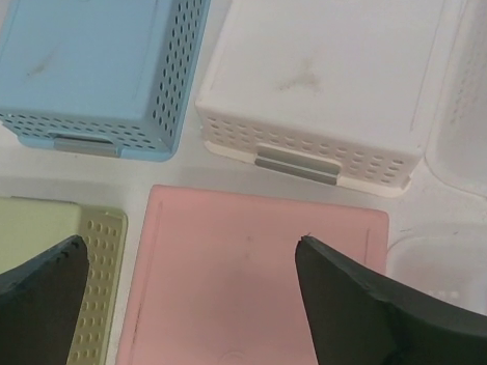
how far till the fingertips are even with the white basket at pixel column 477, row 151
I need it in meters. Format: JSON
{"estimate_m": 0.156}
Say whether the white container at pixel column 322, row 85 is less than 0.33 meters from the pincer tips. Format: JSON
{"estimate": true}
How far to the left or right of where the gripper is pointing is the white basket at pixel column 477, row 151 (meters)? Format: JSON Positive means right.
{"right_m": 0.231}
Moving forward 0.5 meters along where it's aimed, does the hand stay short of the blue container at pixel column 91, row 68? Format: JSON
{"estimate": false}
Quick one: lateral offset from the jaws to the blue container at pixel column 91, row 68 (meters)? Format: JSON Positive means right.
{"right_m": -0.100}
